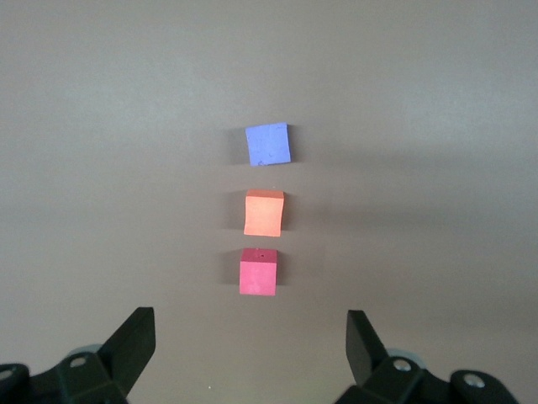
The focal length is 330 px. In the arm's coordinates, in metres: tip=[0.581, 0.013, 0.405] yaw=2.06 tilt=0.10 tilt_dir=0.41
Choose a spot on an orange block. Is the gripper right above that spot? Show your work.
Orange block: pixel (264, 205)
Where the gripper would land: (266, 203)
Gap right in the picture: about -0.004 m
Gap up in the picture: about -0.003 m
Picture right, in the arm's axes = (cos(yaw), sin(yaw)) = (cos(2.06), sin(2.06)) = (-0.470, 0.883)
Picture up, in the arm's axes = (-sin(yaw), cos(yaw)) = (-0.883, -0.470)
Move = gap right * picture right + gap up * picture up = -0.004 * (-0.470, 0.883) + (-0.003) * (-0.883, -0.470) = (0.005, -0.002) m
New position = tip + move = (0.581, 0.013) + (0.005, -0.002) = (0.586, 0.011) m
Length of the move = sqrt(0.005^2 + (-0.002)^2) = 0.005 m
Lined up (within 0.02 m)? 0.005 < 0.02, so yes
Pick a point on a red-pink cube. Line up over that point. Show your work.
Red-pink cube: pixel (258, 261)
Where the gripper would land: (266, 203)
Gap right in the picture: about -0.016 m
Gap up in the picture: about -0.099 m
Picture right, in the arm's axes = (cos(yaw), sin(yaw)) = (cos(2.06), sin(2.06)) = (-0.470, 0.883)
Picture up, in the arm's axes = (-sin(yaw), cos(yaw)) = (-0.883, -0.470)
Move = gap right * picture right + gap up * picture up = -0.016 * (-0.470, 0.883) + (-0.099) * (-0.883, -0.470) = (0.095, 0.032) m
New position = tip + move = (0.581, 0.013) + (0.095, 0.032) = (0.676, 0.045) m
Length of the move = sqrt(0.095^2 + 0.032^2) = 0.100 m
Lined up already (within 0.02 m)? 0.100 >= 0.02, so no
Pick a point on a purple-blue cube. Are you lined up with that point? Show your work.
Purple-blue cube: pixel (266, 139)
Where the gripper would land: (266, 203)
Gap right in the picture: about 0.002 m
Gap up in the picture: about 0.099 m
Picture right, in the arm's axes = (cos(yaw), sin(yaw)) = (cos(2.06), sin(2.06)) = (-0.470, 0.883)
Picture up, in the arm's axes = (-sin(yaw), cos(yaw)) = (-0.883, -0.470)
Move = gap right * picture right + gap up * picture up = 0.002 * (-0.470, 0.883) + 0.099 * (-0.883, -0.470) = (-0.088, -0.045) m
New position = tip + move = (0.581, 0.013) + (-0.088, -0.045) = (0.493, -0.032) m
Length of the move = sqrt((-0.088)^2 + (-0.045)^2) = 0.099 m
Lined up (within 0.02 m)? 0.099 >= 0.02, so no
